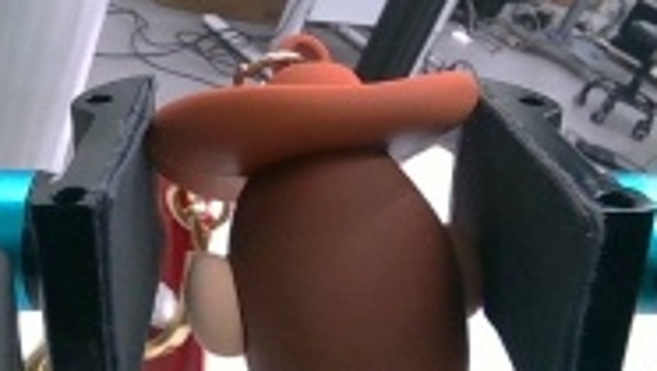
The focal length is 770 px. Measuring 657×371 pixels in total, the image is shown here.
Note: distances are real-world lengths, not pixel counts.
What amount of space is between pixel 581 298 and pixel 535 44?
4.755 meters

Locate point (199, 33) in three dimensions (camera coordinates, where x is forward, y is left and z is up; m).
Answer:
(2.740, 0.474, 0.555)

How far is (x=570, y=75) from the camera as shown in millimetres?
4406

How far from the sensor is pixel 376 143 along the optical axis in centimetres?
10.1

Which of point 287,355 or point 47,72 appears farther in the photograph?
point 47,72

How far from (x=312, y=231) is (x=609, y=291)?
0.111 ft

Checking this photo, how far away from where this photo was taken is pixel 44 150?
0.135 m

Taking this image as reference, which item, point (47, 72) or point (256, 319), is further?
point (47, 72)

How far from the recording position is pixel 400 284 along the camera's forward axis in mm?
95

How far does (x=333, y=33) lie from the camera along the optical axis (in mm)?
2751

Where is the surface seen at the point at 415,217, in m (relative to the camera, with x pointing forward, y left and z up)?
(0.100, -0.011, -0.004)

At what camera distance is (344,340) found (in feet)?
0.305

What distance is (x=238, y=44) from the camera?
275.6 cm

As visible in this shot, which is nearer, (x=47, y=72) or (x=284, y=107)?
(x=284, y=107)

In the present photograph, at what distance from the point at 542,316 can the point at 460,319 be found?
0.013 m

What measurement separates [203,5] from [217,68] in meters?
0.432

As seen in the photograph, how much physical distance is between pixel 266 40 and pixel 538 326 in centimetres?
288.8

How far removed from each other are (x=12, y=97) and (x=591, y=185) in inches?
3.74

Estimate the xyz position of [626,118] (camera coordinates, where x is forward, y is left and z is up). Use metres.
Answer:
(4.110, -1.512, 0.352)

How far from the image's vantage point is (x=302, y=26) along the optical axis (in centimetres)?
255.3

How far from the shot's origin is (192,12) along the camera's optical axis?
2.869 metres
